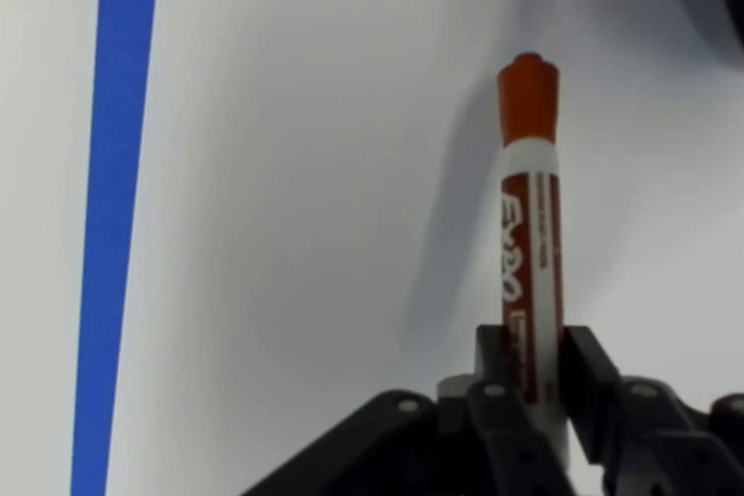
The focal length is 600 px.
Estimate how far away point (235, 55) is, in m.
0.228
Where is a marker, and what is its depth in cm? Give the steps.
Pixel: (529, 78)
Opposite edges: (502, 261), (560, 260)
Apparent size = √((560 - 502)² + (261 - 260)²) = 58 px
True size ≈ 1.6 cm
Distance from the camera = focal length × true size / apparent size = 600 × 1.6 / 58 = 16.6 cm
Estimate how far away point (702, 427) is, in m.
0.121
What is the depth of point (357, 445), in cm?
10.7
